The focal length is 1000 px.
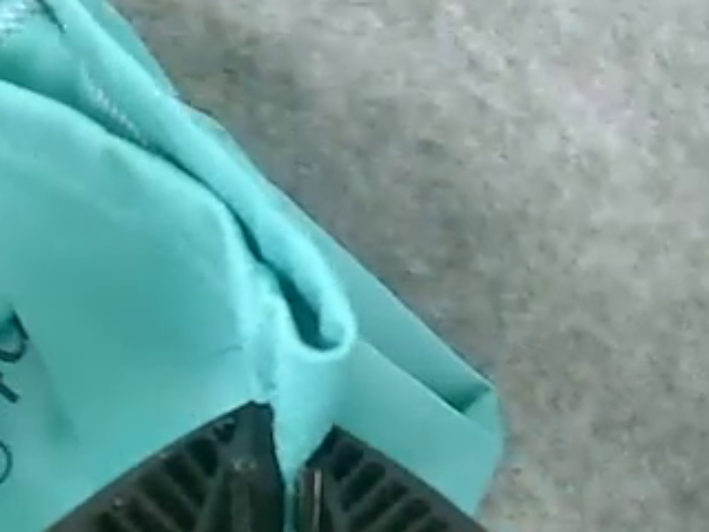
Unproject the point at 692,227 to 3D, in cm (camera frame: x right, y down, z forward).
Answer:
(8.5, -1.0, 25.1)

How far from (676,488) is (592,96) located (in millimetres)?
99

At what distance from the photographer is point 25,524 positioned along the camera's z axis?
7.70 inches

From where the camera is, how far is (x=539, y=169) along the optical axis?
0.245 metres

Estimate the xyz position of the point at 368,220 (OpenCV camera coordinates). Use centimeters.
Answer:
(0.3, -1.1, 23.8)

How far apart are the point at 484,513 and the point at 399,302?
0.055 meters

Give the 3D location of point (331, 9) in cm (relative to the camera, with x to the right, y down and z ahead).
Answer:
(-0.5, -6.1, 23.7)

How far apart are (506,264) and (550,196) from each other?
20mm

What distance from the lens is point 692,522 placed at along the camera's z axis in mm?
248

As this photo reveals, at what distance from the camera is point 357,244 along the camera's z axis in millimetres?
237

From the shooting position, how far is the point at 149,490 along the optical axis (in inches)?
4.44

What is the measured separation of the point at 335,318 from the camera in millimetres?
136

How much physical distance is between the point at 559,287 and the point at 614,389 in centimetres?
2.9

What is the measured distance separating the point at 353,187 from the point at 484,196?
0.106 ft

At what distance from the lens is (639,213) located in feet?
0.814

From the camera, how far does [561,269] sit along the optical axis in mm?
244

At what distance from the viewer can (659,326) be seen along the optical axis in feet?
0.809

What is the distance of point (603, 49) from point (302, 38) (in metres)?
0.075
